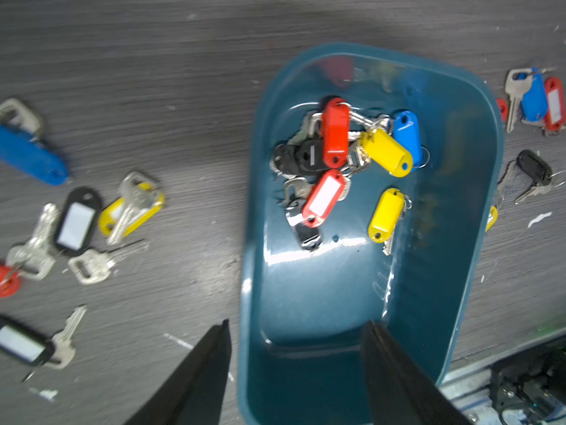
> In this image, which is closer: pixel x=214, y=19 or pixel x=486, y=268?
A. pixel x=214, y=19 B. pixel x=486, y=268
A. pixel x=214, y=19
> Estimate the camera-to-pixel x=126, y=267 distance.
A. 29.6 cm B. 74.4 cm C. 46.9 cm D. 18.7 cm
D. 18.7 cm
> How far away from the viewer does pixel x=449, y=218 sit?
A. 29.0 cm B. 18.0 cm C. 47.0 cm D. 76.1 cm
B. 18.0 cm
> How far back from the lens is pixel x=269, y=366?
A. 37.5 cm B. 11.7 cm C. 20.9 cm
C. 20.9 cm
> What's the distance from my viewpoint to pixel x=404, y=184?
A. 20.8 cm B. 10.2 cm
A. 20.8 cm
